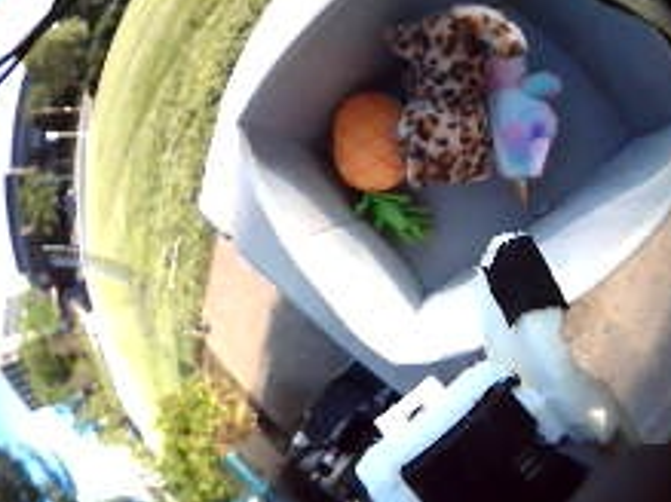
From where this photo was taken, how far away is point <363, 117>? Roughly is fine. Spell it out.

one hundred ninety-two millimetres

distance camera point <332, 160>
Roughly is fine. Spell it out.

two hundred seventy-six millimetres

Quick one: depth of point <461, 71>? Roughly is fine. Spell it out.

one hundred twenty-two millimetres

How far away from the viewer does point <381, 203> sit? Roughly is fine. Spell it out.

two hundred thirty-four millimetres

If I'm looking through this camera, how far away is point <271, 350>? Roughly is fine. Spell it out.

one thousand three hundred thirty-five millimetres

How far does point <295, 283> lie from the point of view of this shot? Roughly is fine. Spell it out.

three hundred ninety-four millimetres

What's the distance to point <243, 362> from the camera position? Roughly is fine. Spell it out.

one thousand five hundred thirty-six millimetres

